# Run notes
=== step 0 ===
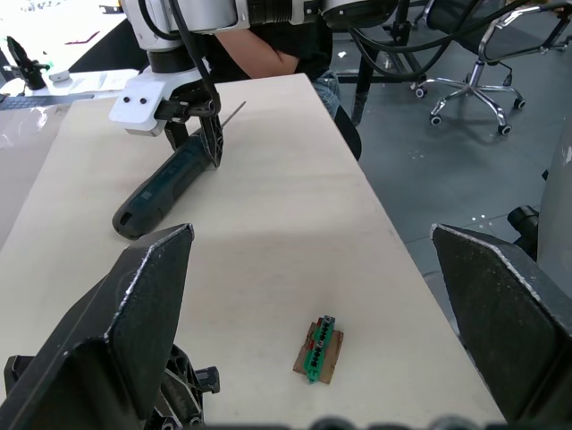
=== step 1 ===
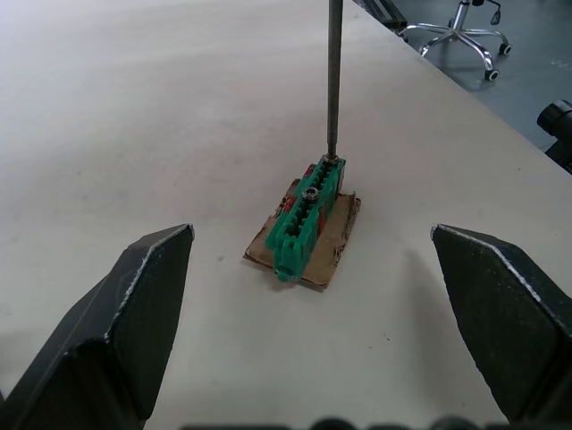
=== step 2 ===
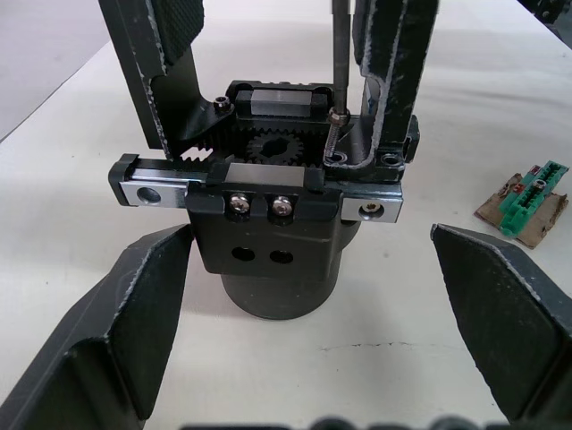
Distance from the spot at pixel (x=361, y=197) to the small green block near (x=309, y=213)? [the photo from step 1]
About 3.0 centimeters
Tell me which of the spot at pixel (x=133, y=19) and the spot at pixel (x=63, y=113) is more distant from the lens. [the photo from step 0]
The spot at pixel (x=63, y=113)
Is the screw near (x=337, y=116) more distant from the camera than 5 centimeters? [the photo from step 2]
Yes
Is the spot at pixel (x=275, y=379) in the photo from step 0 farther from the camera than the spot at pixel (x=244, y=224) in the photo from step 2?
Yes
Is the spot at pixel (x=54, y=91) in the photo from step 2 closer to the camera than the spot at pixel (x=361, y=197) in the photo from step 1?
No
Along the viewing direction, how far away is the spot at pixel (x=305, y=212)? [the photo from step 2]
About 7.8 centimeters
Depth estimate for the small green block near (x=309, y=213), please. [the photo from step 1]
About 10.5 centimeters
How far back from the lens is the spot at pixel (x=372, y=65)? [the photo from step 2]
About 6.7 centimeters
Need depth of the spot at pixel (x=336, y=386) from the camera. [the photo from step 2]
About 11.2 centimeters
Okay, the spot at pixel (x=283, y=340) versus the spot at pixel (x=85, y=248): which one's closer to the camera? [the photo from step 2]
The spot at pixel (x=283, y=340)
